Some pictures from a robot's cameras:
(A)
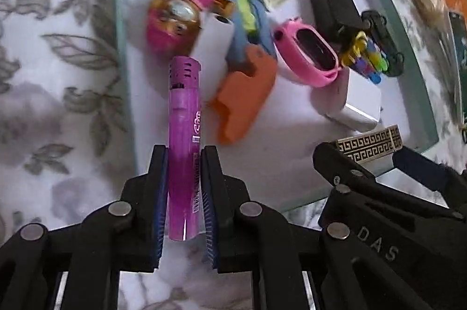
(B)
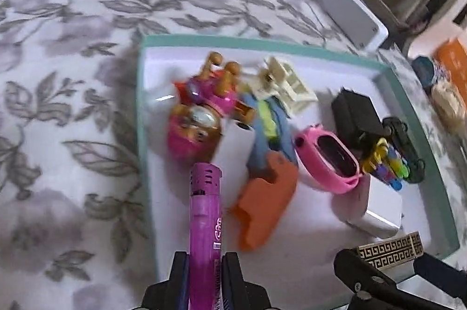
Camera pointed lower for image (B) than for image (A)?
no

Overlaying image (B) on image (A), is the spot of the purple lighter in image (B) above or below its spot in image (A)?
below

